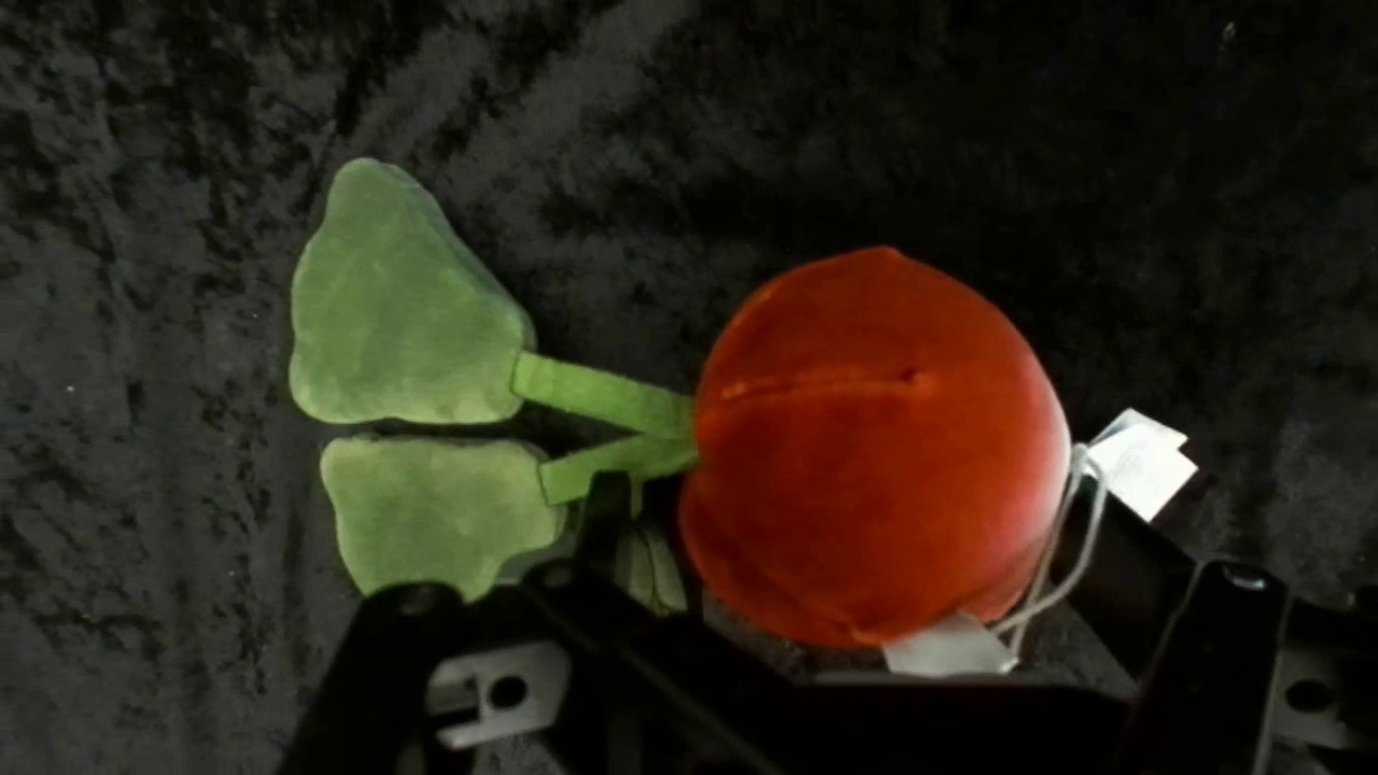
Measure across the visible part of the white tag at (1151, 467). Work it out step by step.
True span ≈ 2.4 cm
Opposite edges: (1106, 427), (1178, 491)
Span in the image = √((1178 − 1106)² + (491 − 427)²) = 96 px
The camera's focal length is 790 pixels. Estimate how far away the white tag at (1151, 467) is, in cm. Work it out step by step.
Distance = focal length × true span / span in the image = 790 × 2.4 / 96 = 19.8 cm
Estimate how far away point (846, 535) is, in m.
0.138
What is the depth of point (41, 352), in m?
0.232
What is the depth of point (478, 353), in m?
0.191
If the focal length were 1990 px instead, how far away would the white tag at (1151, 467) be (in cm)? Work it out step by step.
Distance = focal length × true span / span in the image = 1990 × 2.4 / 96 = 49.8 cm
